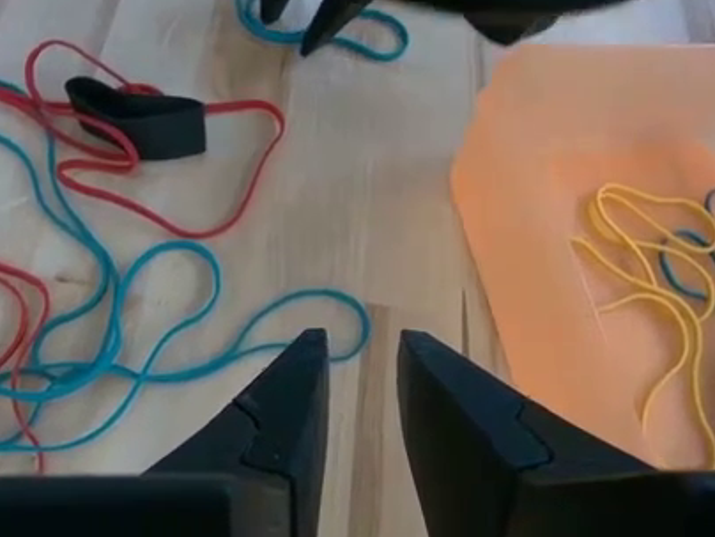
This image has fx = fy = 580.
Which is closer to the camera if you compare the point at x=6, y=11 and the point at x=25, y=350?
The point at x=25, y=350.
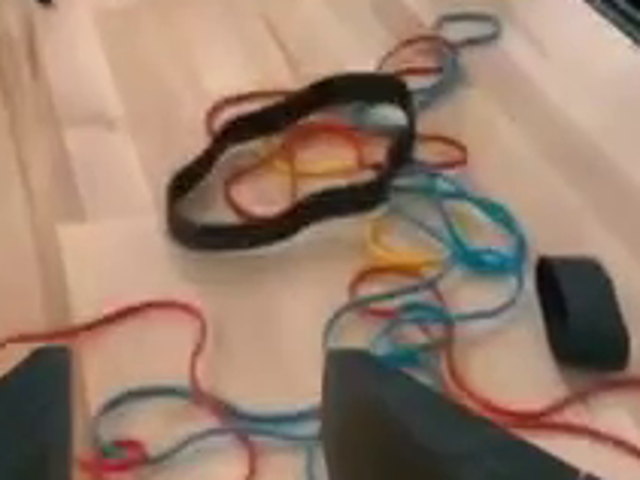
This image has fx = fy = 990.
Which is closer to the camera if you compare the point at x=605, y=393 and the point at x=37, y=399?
The point at x=37, y=399.
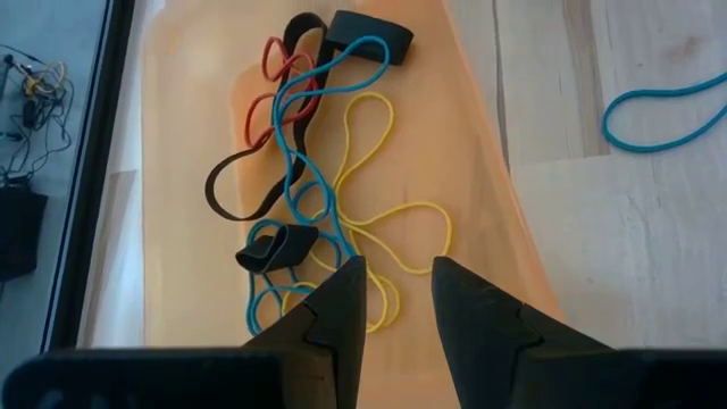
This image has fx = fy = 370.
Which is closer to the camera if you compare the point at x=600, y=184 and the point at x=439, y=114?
The point at x=600, y=184.
